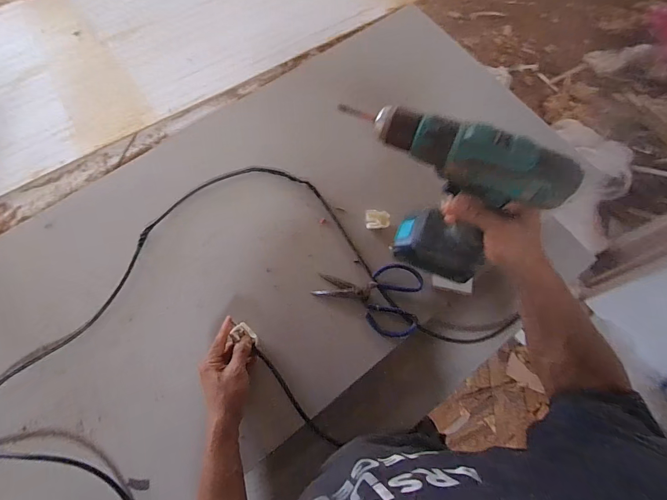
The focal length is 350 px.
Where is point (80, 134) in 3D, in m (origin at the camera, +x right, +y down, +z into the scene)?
(-0.565, -0.257, 0.777)

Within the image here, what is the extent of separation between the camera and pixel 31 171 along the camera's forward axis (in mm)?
751

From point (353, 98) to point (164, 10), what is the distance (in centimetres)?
51.7

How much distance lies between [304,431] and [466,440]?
1.08 m

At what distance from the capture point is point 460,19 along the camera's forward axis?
6.524ft

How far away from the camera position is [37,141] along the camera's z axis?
764mm

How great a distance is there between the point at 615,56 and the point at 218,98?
2181mm

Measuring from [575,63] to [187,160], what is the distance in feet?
7.40

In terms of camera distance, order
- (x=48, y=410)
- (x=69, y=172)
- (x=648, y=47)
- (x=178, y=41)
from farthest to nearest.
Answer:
(x=648, y=47) > (x=178, y=41) > (x=69, y=172) > (x=48, y=410)

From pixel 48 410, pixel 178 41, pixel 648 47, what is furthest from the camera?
pixel 648 47

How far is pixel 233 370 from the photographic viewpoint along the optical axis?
1.709ft

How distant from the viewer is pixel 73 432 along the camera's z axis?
1.831 ft

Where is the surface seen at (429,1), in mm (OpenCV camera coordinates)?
(557, -1439, 2014)

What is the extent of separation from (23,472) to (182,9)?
3.339 ft

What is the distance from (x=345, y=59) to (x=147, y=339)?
0.78 metres

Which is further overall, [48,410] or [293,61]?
[293,61]

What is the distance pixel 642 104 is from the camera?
1.90 m

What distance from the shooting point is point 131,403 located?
0.57m

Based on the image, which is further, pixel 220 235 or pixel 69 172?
pixel 69 172

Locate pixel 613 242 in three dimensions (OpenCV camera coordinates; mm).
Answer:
(1239, -32, 1541)

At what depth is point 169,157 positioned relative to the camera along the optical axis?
0.81 meters

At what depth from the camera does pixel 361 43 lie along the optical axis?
2.835 feet

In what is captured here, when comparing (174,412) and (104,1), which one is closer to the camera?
(174,412)
